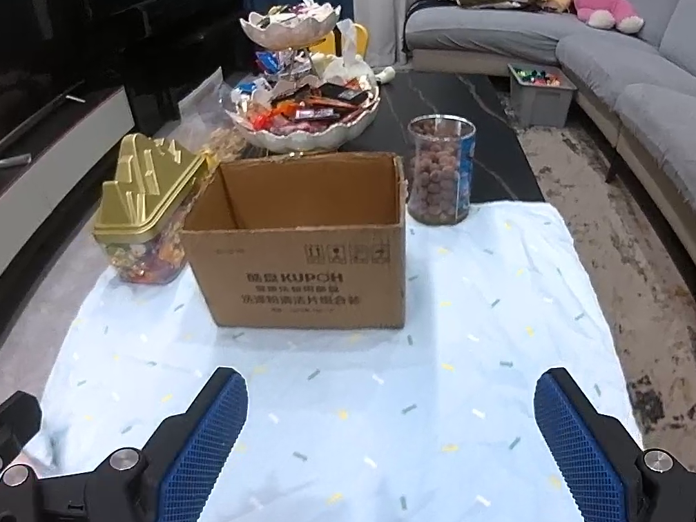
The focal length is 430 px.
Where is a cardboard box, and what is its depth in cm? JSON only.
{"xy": [290, 242], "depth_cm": 39.9}
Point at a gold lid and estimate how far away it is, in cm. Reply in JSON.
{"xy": [156, 171], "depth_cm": 53.4}
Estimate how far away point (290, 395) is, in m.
0.426
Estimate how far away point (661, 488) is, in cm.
6.3
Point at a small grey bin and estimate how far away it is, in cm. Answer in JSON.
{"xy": [540, 105], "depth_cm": 174.3}
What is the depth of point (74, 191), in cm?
130.6
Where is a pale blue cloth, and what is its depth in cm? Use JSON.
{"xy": [390, 467], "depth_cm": 36.3}
